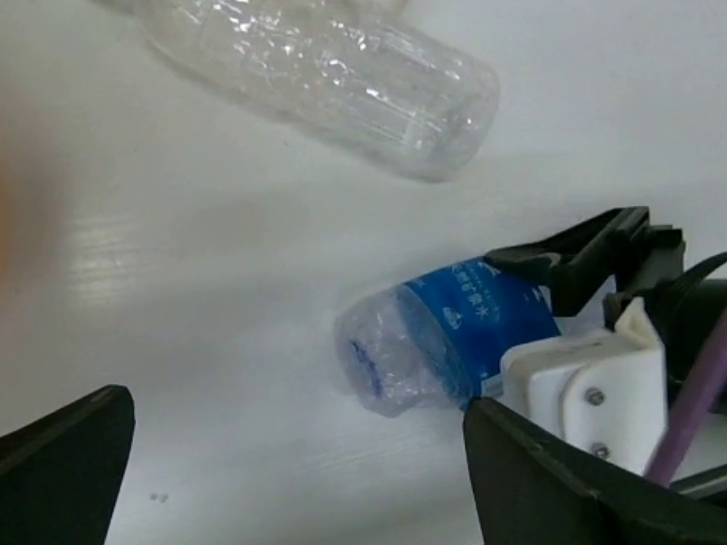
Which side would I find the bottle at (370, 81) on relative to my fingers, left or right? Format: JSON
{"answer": "right"}
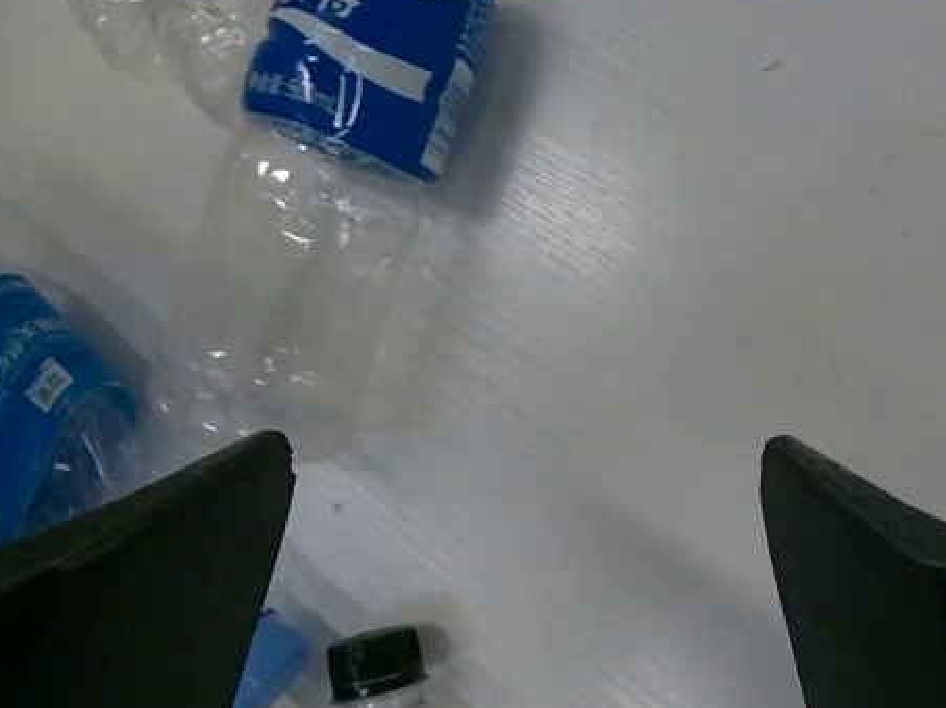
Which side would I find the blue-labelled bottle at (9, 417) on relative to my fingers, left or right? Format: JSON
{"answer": "left"}
